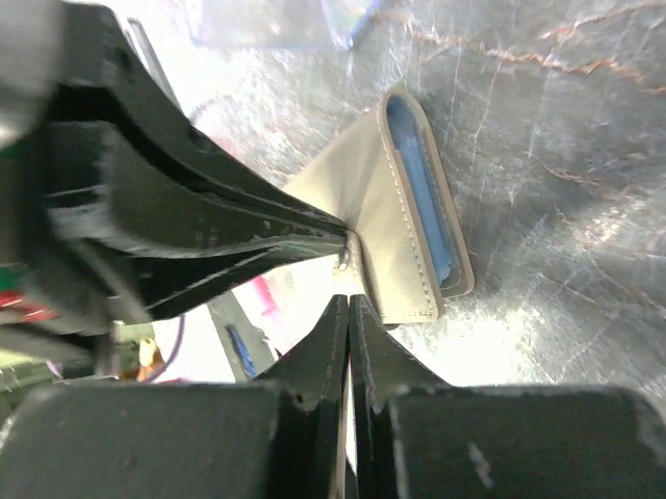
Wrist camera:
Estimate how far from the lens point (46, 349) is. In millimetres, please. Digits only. 117
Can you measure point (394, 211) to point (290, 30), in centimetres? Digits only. 13.0
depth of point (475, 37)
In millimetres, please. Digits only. 131
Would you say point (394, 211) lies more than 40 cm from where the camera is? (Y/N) N
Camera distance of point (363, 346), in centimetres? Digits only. 9.7
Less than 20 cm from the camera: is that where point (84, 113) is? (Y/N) Y
